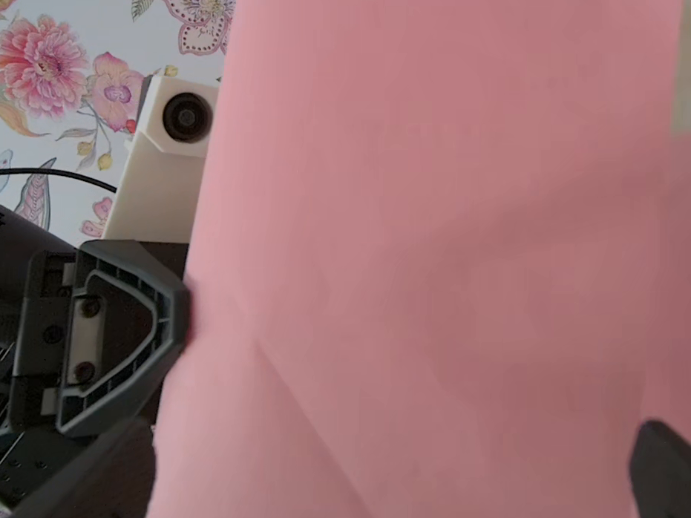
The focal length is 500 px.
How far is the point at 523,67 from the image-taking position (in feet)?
0.356

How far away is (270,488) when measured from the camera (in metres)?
0.142

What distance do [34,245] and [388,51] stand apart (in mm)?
227

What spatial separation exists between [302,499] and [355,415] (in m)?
0.025

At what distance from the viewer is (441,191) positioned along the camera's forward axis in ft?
0.387

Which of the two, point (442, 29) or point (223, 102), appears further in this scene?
point (223, 102)

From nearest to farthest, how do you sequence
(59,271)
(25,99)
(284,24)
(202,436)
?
(284,24) → (202,436) → (59,271) → (25,99)

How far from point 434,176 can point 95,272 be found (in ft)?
0.449

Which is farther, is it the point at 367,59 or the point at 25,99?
the point at 25,99

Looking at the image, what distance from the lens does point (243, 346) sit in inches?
5.62

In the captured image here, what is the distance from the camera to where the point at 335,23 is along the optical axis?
0.404 ft

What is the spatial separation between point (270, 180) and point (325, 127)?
0.068 ft

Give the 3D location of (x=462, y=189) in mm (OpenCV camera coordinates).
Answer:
(28, -16, 116)

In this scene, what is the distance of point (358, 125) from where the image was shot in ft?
0.406

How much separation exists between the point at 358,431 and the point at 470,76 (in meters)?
0.087

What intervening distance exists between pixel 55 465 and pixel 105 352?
11.6cm

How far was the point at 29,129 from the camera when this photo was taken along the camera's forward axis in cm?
72.6

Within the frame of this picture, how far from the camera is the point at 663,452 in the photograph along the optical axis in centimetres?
8.7

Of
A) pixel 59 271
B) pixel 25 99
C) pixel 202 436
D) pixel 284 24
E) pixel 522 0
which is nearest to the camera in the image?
pixel 522 0

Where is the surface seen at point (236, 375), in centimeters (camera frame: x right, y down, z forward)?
(-2.9, 2.8, 14.4)

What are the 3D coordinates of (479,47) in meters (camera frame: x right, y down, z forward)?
(0.032, -0.047, 0.111)

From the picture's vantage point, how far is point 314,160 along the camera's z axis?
0.424 ft

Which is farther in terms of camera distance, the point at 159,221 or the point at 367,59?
the point at 159,221
